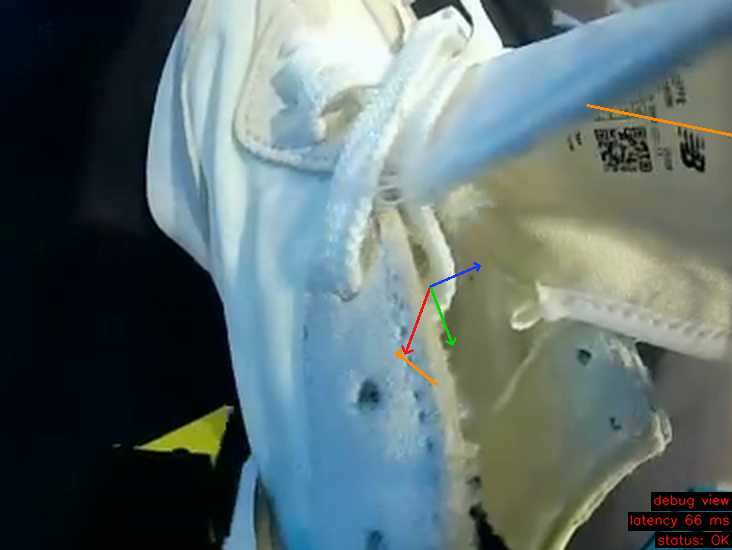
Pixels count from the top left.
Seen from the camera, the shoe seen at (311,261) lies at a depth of 65 mm.
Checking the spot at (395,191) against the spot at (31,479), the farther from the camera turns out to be the spot at (31,479).
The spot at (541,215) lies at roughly 79 mm from the camera.
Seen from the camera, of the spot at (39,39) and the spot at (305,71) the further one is the spot at (39,39).
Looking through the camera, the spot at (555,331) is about 88 mm away.
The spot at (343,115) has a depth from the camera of 73 mm.
